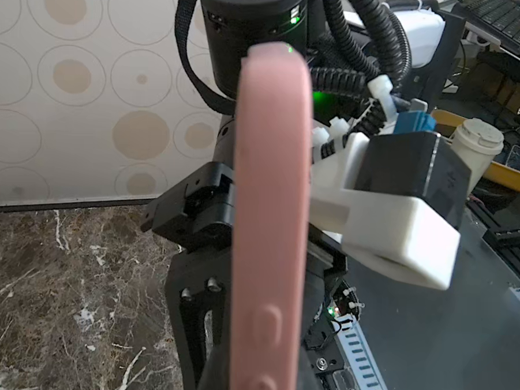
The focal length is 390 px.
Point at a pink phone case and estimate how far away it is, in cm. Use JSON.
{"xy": [276, 92], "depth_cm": 5.5}
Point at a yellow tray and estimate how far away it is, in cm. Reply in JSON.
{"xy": [519, 181], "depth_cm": 117.2}
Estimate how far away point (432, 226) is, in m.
0.132
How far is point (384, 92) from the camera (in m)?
0.164
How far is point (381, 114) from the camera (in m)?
0.165
